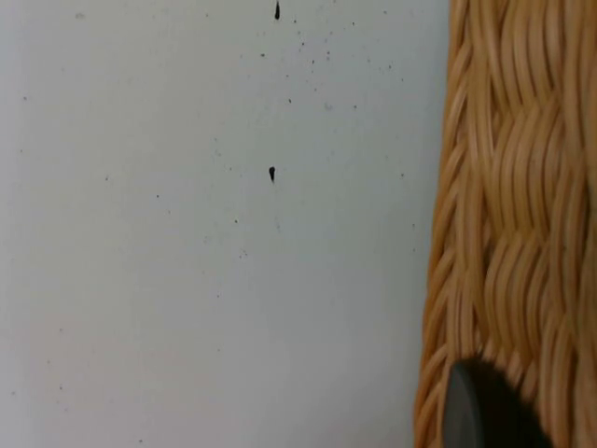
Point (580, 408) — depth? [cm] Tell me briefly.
In camera coordinates, point (580, 408) has a depth of 10.6 cm.
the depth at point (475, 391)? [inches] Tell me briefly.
Point (475, 391) has a depth from the camera of 3.9 in.
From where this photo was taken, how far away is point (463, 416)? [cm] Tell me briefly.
From where the picture was taken, point (463, 416) is about 10.5 cm away.
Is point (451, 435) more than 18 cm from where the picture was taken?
no
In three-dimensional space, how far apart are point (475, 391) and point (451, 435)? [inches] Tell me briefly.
Point (475, 391) and point (451, 435) sit about 0.8 in from each other.
